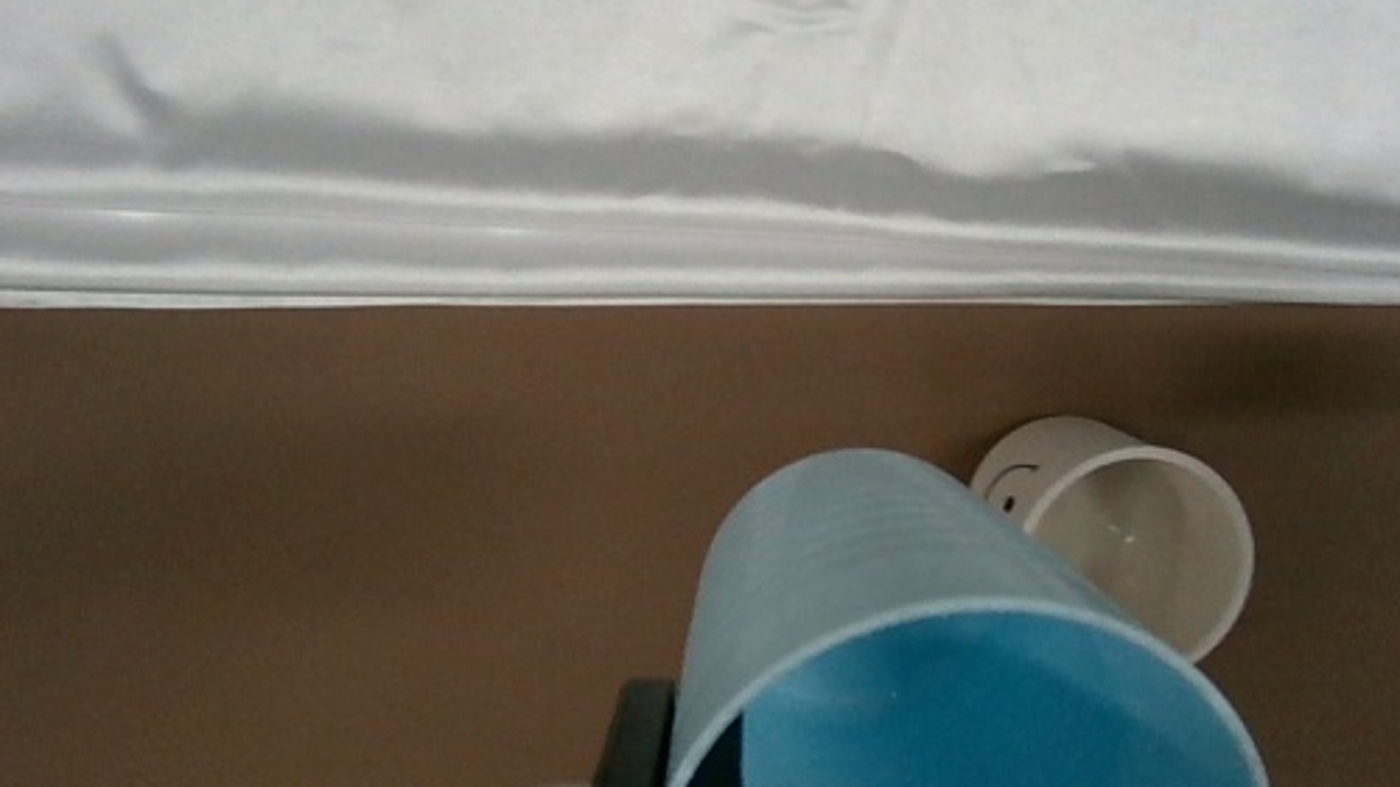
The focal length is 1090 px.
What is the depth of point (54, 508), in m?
0.458
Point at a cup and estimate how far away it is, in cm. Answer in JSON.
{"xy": [964, 718], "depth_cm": 20.4}
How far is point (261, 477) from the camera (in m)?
0.463
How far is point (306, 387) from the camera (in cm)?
45.9
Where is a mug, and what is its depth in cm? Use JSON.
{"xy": [1121, 527], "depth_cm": 48.1}
